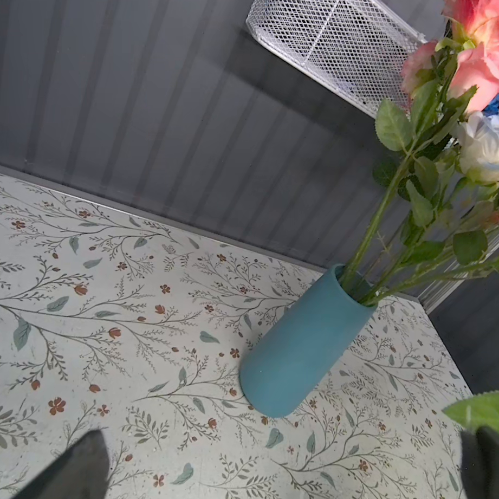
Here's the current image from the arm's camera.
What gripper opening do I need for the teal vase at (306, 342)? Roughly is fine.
Just about 8 cm.
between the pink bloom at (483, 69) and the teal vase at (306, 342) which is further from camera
The teal vase is the more distant one.
